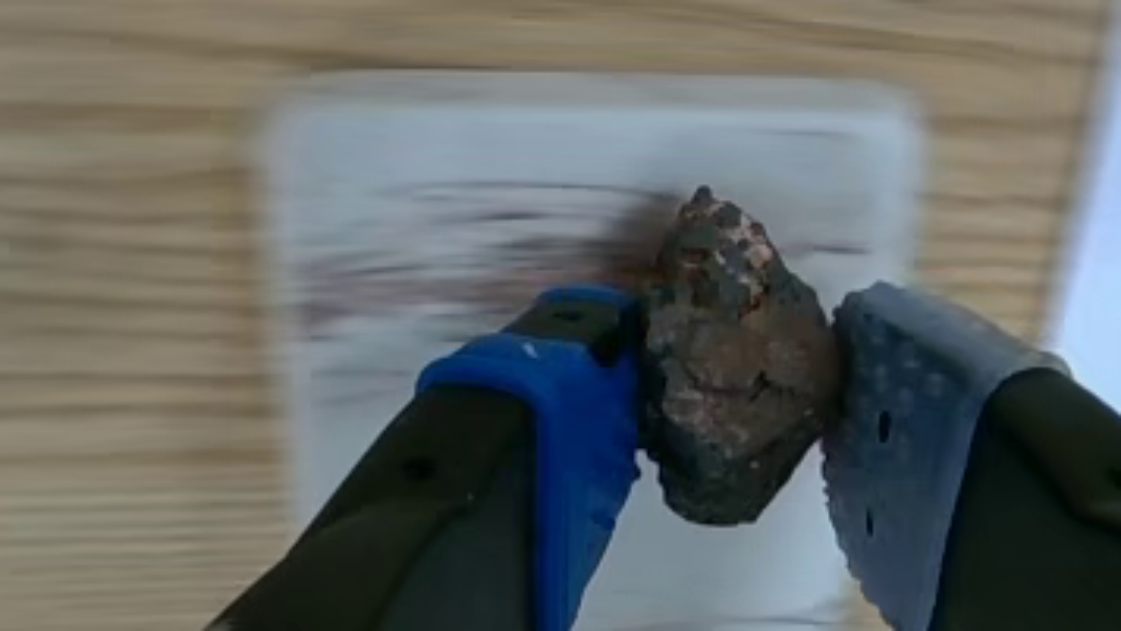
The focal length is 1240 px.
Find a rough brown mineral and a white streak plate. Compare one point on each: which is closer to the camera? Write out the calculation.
Rough brown mineral: pixel (730, 359), depth ≈ 13.7 cm
White streak plate: pixel (431, 208), depth ≈ 11.6 cm
Comparison: 11.6 < 13.7
Closer to the camera: white streak plate
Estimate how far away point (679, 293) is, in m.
0.136
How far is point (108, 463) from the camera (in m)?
0.134
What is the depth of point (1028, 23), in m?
0.123
